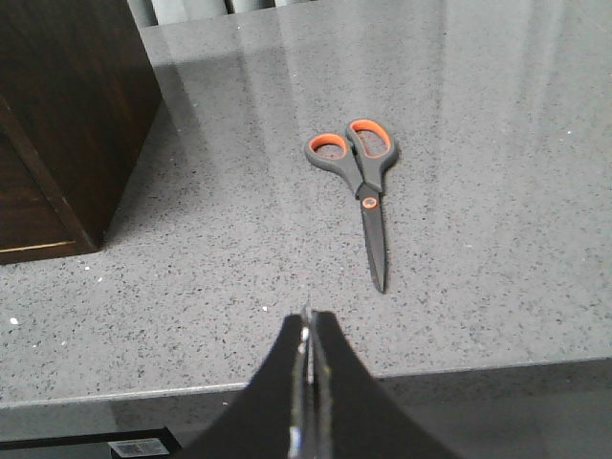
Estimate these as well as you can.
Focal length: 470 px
estimated 3D distance, the spot at pixel column 55, row 49 to the spot at pixel column 461, row 33:
0.448 m
dist the spot at pixel column 376, row 416 to the spot at pixel column 176, row 32:
0.750 m
camera-to-spot at pixel column 461, row 33 distance:
0.576 m
nearest to cam (the spot at pixel column 426, row 399|the spot at pixel column 239, row 289):
the spot at pixel column 426, row 399
the spot at pixel column 55, row 49 camera depth:
0.341 m
viewer distance to the spot at pixel column 85, row 295:
0.335 m
the spot at pixel column 176, row 32 observed depth:
0.718 m
